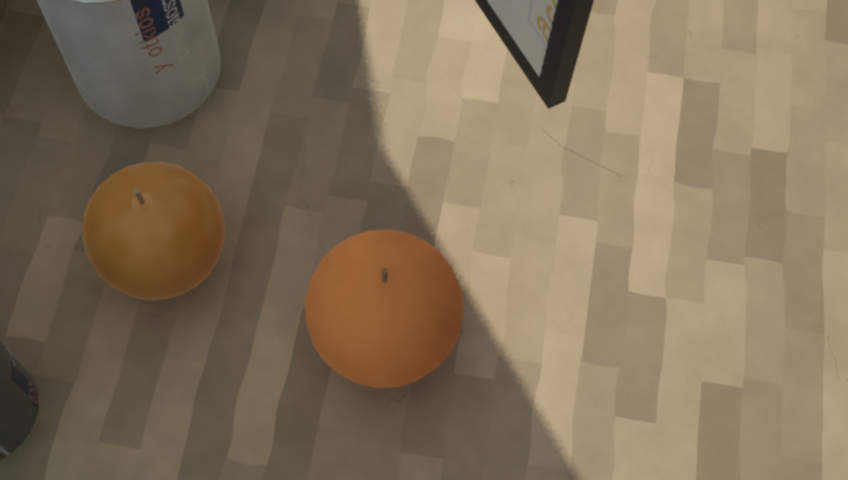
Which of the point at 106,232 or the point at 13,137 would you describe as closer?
the point at 106,232

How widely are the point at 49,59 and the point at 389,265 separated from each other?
23.7 cm

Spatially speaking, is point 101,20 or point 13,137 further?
point 13,137

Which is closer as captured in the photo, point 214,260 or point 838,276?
point 214,260

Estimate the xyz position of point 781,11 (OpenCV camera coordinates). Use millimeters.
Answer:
(196, -125, 595)

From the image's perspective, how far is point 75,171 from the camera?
0.539m

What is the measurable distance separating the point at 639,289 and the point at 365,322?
14.9 cm

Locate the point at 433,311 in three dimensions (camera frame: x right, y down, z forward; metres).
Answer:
(0.004, 0.030, 0.453)

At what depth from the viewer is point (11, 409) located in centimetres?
45.2

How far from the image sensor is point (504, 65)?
574 millimetres

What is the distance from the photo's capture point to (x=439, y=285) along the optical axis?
45.8 cm

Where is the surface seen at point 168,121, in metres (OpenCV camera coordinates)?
(-0.128, -0.059, 0.545)

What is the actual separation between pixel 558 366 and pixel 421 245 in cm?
9.2

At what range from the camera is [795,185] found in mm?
549

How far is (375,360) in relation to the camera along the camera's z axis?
0.451 metres

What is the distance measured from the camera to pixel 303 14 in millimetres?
583

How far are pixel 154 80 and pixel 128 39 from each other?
35 millimetres

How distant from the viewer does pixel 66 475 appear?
0.476 meters

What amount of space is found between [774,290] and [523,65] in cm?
18.4

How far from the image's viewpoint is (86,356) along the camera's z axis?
1.637 ft

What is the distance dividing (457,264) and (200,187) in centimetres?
12.7
